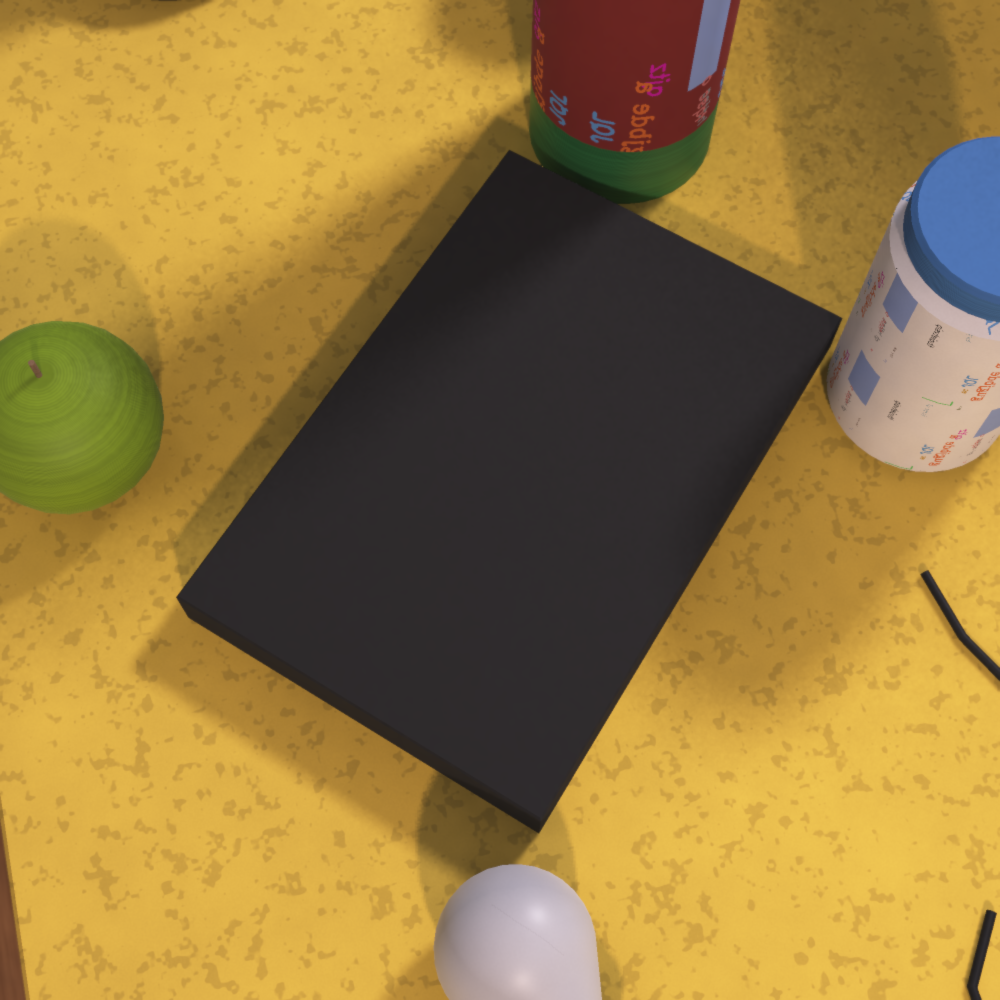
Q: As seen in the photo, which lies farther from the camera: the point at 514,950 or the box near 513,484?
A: box near 513,484
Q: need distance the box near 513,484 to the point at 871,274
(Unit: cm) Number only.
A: 16.5
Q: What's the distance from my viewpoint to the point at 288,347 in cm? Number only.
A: 65.7
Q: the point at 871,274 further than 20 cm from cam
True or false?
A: True.
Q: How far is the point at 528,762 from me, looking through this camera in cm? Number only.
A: 55.5
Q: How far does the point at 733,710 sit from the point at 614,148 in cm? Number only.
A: 25.3
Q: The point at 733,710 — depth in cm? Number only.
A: 59.1
